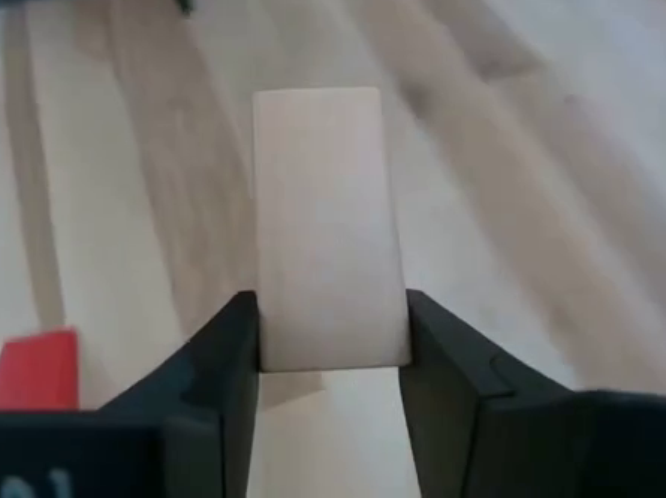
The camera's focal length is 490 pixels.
Is the plain tan cuboid block at (x=333, y=305) too wide for a parallel gripper with a 15 millimeters stroke? True or false?
True.

Which direction, right or left, gets the red block at (x=33, y=385) over to the plain tan cuboid block at (x=333, y=305)?
right

In this photo, which way must the plain tan cuboid block at (x=333, y=305) travel vertically to reach the red block at (x=33, y=385): up or down?
down

With the red block at (x=33, y=385) as the destination, does the plain tan cuboid block at (x=333, y=305) travel closer to the camera or farther from the camera?
farther

